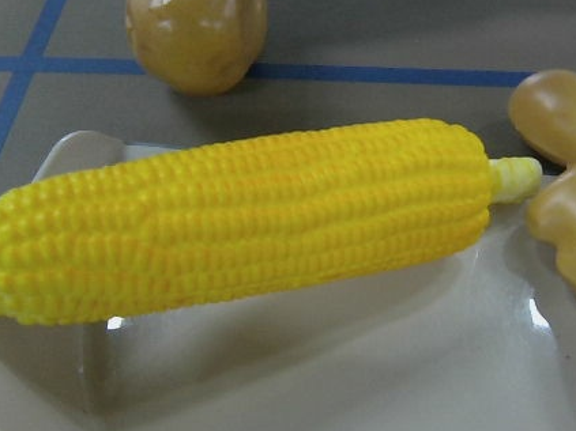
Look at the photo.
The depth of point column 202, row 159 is 19 cm.
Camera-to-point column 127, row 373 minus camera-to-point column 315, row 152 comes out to 3 cm.
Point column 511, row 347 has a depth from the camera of 21 cm.
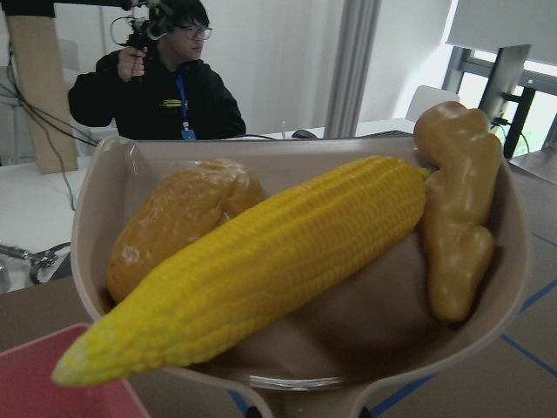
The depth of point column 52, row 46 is 98 cm.
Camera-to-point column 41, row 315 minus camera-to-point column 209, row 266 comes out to 39 cm.
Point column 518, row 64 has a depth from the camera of 128 cm.
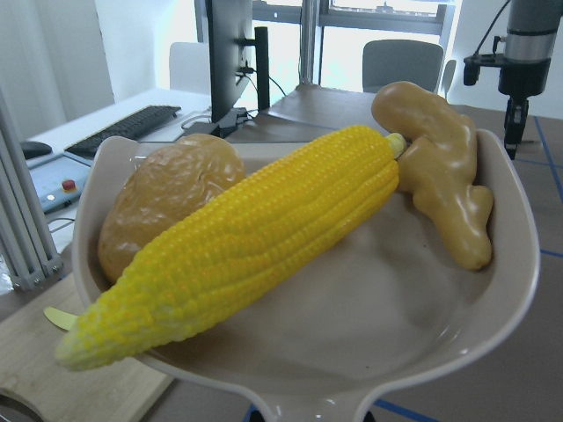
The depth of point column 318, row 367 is 20 cm.
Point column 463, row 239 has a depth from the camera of 21 cm.
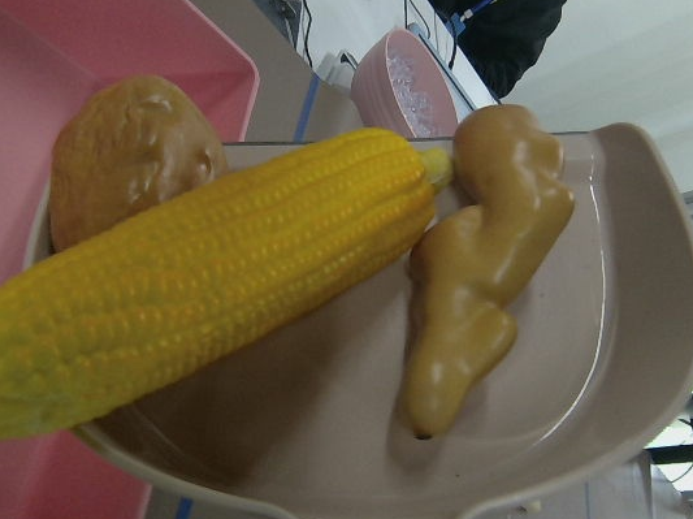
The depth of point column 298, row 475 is 19 cm.
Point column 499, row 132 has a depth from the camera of 22 cm.
